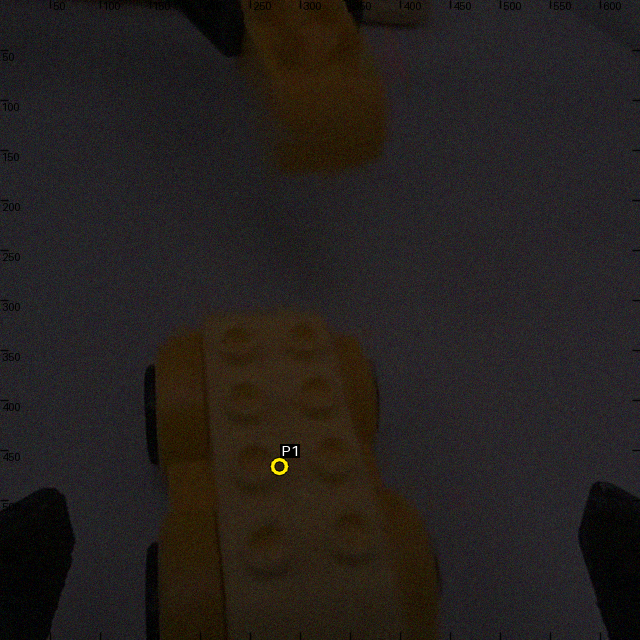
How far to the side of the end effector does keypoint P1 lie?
Left: 0.9 cm
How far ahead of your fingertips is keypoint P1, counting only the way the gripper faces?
Approx. 1.4 cm
